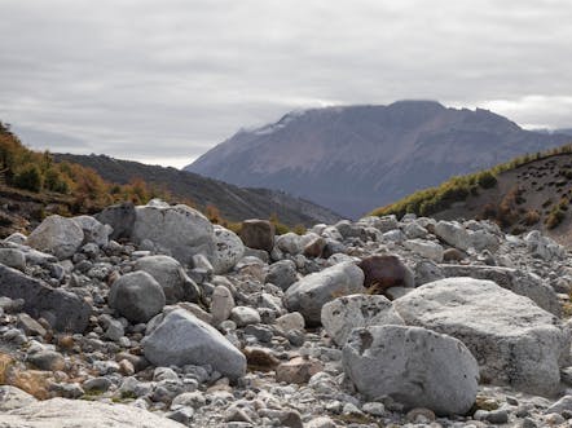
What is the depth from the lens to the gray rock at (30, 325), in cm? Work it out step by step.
Edge pixels: (17, 315), (45, 335)
True size across the line of sight ≈ 43.7 cm
Size in pixels = √((45 - 17)² + (335 - 315)²) = 34 px
Focal length ≈ 700 px
Depth = focal length · true size / size in pixels = 700 · 43.7 / 34 = 899.7 cm
